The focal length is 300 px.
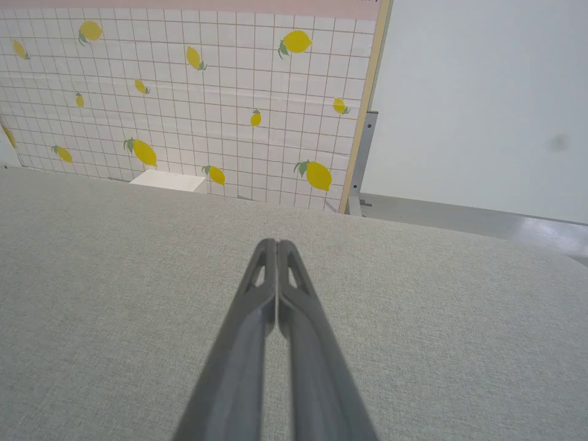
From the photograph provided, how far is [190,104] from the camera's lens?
34.53 inches

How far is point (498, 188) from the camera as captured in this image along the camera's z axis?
110.1cm

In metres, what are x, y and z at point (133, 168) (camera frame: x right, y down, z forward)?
(-0.569, -0.186, 1.027)

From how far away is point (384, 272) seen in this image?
34.9cm

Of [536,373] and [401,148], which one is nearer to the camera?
[536,373]

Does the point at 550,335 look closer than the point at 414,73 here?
Yes

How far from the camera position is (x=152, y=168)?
1.02 metres

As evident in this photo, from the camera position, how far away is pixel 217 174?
99.5 cm

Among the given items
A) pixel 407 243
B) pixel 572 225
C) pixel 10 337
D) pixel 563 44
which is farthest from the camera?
pixel 572 225

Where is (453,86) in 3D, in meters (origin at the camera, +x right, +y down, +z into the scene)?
(0.481, -0.407, 0.944)

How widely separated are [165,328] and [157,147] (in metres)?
0.87

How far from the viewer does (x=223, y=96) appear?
85.5 centimetres

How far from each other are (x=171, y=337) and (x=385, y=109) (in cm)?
97.0

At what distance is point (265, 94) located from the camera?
0.84 metres

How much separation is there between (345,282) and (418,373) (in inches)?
4.14

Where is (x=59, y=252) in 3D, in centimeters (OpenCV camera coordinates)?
(-26.0, 3.5, 31.0)

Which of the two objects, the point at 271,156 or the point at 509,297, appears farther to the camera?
the point at 271,156

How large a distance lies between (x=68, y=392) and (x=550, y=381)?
380 mm

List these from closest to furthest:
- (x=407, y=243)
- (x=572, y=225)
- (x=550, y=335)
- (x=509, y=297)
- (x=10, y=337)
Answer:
(x=10, y=337), (x=550, y=335), (x=509, y=297), (x=407, y=243), (x=572, y=225)

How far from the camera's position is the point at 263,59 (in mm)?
792

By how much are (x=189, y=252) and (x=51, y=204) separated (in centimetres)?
23.6

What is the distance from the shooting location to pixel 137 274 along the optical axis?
0.30 metres

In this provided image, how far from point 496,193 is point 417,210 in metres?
0.26
